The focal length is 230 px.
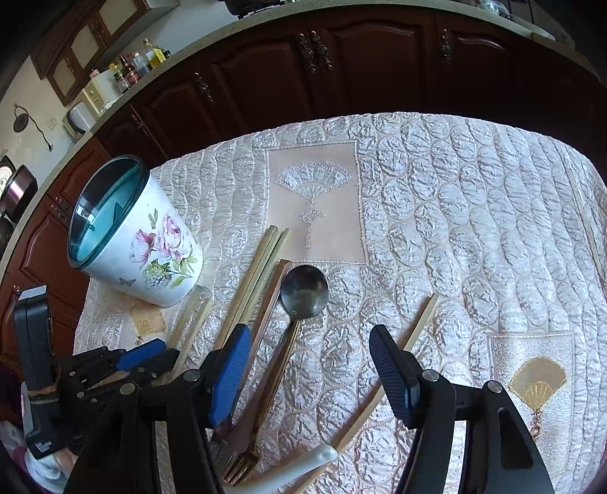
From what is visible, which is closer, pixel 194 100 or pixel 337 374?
pixel 337 374

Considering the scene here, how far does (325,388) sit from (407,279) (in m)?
0.101

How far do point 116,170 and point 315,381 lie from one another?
0.282 metres

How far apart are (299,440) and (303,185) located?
231 millimetres

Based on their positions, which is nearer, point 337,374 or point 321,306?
point 337,374

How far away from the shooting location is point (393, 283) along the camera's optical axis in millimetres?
171

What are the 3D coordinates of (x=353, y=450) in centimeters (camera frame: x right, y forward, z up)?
(3.2, 11.9, -12.0)

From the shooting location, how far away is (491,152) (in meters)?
0.167

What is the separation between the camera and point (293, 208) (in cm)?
23.3

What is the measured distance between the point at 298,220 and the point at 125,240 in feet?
0.522

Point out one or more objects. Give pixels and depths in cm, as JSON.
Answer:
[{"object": "worktop", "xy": [474, 228], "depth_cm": 17.0}]

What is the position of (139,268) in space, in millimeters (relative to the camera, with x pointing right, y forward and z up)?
(-142, 163, 1)

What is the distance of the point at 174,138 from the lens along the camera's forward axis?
0.811 m

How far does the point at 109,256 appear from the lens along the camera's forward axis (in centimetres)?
13.4

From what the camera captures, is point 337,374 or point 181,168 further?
point 181,168

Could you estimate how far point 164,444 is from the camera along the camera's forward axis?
14.2cm

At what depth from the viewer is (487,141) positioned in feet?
0.547

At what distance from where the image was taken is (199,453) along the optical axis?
1.66 inches
